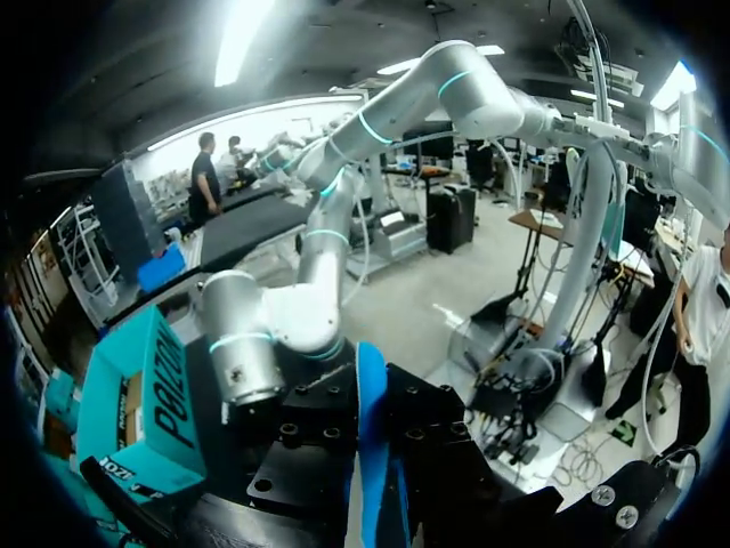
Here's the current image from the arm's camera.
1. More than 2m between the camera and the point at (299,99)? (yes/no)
Yes
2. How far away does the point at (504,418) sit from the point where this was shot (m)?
0.816m
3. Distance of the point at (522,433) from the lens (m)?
0.728m
